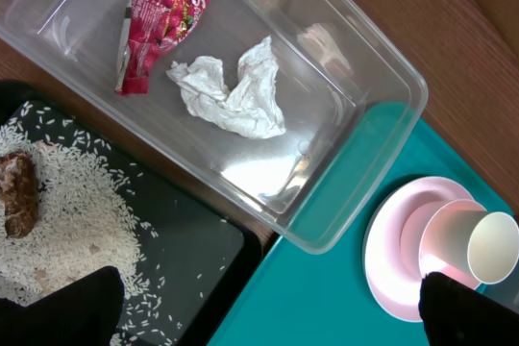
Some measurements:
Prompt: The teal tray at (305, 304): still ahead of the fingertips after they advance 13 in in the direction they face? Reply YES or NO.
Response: NO.

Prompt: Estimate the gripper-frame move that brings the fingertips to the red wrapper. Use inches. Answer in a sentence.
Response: Measured from the fingertips in the gripper frame, the red wrapper lies 3.9 in left, 2.9 in up and 9.3 in forward.

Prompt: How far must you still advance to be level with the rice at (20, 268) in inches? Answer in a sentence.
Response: Projected onto the approach axis, the distance from the fingertips to the rice at (20, 268) comes to 5.6 in.

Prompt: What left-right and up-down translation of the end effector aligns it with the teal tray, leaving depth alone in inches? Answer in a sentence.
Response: To center the teal tray on the tool axis, the gripper moves 1.5 in right and 9.0 in down.

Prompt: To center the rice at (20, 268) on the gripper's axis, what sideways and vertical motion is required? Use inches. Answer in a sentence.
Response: To center the rice at (20, 268) on the tool axis, the gripper moves 9.0 in left and 5.0 in down.

